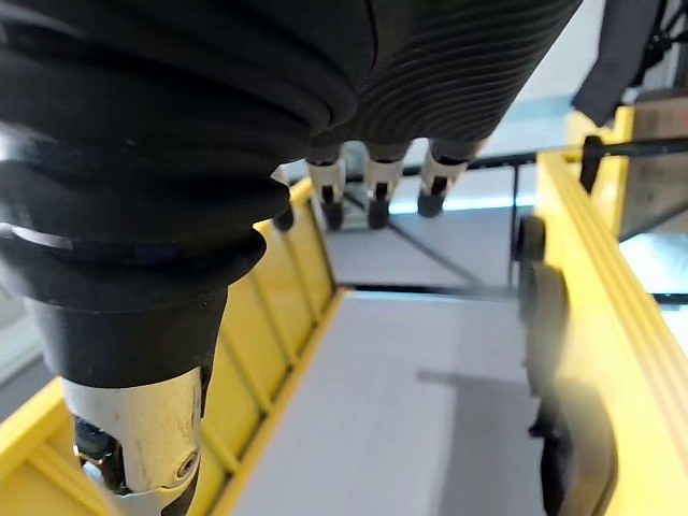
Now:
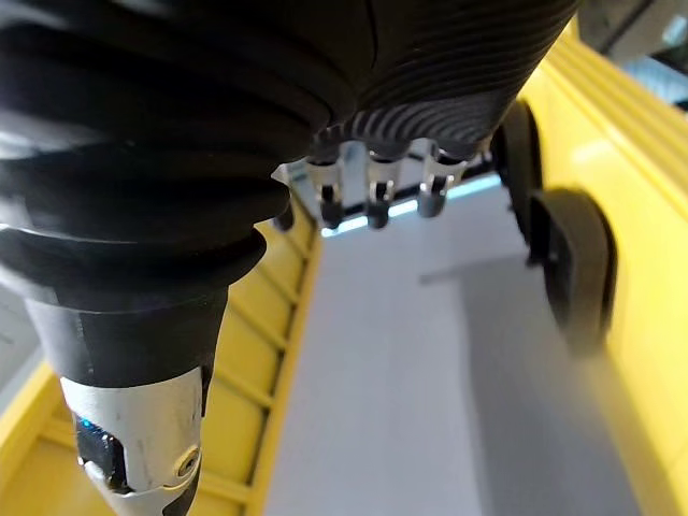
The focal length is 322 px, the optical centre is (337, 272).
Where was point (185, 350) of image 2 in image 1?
on the gripper
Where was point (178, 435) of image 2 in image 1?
on the gripper
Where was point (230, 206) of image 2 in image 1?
on the gripper
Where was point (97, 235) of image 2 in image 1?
on the gripper
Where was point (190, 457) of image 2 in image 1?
on the gripper
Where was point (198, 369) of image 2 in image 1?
on the gripper
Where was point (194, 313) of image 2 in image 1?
on the gripper
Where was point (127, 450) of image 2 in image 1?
on the gripper
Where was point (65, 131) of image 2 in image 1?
on the gripper
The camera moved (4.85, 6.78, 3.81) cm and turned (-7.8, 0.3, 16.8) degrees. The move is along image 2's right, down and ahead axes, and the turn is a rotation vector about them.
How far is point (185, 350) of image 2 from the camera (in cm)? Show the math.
In image 1: it moves with the camera, so can't triangulate
Depth by eye ~ 7.0 cm
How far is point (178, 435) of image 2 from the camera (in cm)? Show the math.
In image 1: it moves with the camera, so can't triangulate
Depth by eye ~ 8.2 cm
